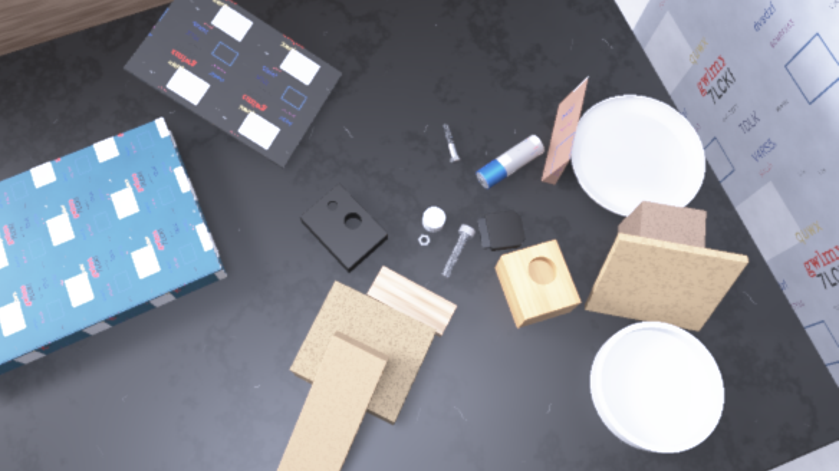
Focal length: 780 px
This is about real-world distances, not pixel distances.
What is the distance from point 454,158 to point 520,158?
~7 cm.
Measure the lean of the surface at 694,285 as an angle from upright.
~21 deg.
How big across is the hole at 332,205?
~1 cm.
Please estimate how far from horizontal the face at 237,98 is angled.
~19 deg.
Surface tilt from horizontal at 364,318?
~0 deg.
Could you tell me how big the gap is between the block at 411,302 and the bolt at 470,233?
~2 cm.
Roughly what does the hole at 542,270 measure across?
~3 cm.
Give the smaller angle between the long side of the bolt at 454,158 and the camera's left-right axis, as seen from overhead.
~76 deg.
